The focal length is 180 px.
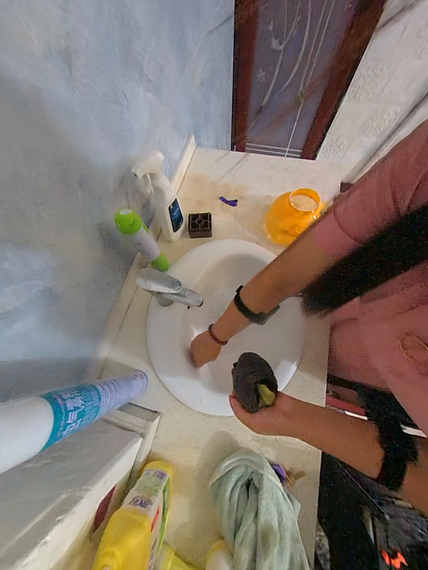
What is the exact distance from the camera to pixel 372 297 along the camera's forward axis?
293mm

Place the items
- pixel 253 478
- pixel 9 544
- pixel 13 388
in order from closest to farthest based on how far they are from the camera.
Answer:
pixel 9 544
pixel 13 388
pixel 253 478

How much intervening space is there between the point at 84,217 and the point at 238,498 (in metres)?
0.652

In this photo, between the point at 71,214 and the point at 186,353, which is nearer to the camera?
the point at 71,214

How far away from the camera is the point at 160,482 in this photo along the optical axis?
355mm

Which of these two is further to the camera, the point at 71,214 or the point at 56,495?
the point at 71,214

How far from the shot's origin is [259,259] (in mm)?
620

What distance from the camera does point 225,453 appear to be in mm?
432

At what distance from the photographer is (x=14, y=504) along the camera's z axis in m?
0.210

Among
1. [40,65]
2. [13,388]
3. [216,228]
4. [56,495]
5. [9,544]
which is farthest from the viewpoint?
[216,228]

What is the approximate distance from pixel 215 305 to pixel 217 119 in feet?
3.902

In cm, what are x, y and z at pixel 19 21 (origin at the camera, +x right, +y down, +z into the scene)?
(-24.8, -33.6, 23.3)

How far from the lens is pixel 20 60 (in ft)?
0.791

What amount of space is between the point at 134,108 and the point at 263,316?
59.0 centimetres

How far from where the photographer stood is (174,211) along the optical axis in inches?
21.70

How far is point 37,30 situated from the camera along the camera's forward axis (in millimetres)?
252

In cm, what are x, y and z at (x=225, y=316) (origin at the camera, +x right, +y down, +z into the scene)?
(2.8, 7.6, 43.7)

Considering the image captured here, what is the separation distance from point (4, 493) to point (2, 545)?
65mm

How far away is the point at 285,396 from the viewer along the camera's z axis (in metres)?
0.320

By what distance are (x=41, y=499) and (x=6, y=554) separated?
5.6 cm

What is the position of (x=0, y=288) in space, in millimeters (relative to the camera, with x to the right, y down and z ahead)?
(-309, 5, 264)

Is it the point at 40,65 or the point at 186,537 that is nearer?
the point at 40,65

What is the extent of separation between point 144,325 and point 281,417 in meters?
0.422
